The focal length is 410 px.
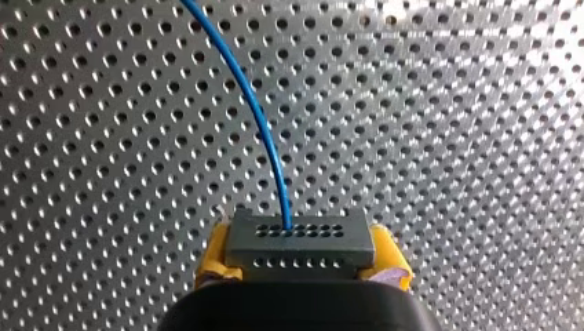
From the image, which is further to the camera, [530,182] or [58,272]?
[530,182]

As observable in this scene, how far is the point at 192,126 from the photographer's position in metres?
0.318

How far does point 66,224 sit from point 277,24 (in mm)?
225

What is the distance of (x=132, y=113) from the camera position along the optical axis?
30.5 cm

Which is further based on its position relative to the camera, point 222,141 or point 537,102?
point 537,102

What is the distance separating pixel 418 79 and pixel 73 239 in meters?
0.302

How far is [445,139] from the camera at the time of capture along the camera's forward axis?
348 mm

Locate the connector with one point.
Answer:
(300, 233)

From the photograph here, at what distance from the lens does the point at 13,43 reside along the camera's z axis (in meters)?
0.277

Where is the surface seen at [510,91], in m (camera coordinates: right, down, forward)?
(0.176, -0.069, 0.339)

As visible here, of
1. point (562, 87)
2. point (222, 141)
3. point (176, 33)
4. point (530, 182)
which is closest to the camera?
point (176, 33)

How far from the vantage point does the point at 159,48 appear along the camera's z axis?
0.290 metres

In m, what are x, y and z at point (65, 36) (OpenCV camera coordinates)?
(-0.153, -0.094, 0.280)

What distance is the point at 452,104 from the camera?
0.337 m

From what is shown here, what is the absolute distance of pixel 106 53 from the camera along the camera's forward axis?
28.7cm

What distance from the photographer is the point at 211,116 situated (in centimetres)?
31.4

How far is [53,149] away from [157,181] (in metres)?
0.077

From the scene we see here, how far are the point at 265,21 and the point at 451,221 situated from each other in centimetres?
24.1
